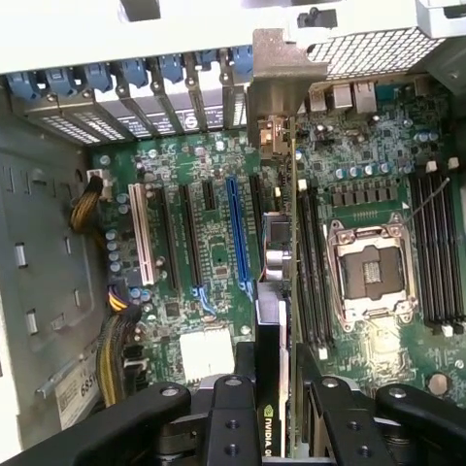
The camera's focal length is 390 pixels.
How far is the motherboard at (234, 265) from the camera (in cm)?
34.8
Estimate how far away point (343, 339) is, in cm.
34.8
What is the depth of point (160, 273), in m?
0.334
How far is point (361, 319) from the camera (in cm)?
34.6
